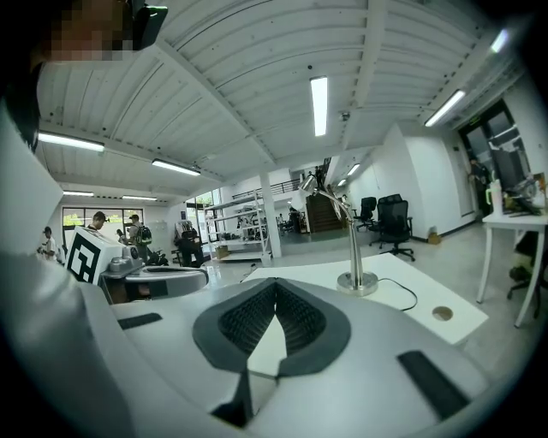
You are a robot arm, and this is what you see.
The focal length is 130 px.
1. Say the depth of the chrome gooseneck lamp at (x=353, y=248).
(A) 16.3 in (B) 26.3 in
A
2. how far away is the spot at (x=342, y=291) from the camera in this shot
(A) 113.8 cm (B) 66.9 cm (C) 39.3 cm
C
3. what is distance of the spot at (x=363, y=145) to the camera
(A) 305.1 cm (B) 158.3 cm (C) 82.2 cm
A
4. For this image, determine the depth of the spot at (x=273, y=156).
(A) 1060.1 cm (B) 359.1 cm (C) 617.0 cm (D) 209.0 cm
B
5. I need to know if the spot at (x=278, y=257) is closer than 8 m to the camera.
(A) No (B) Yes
B
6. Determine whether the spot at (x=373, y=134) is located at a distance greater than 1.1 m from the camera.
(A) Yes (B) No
A
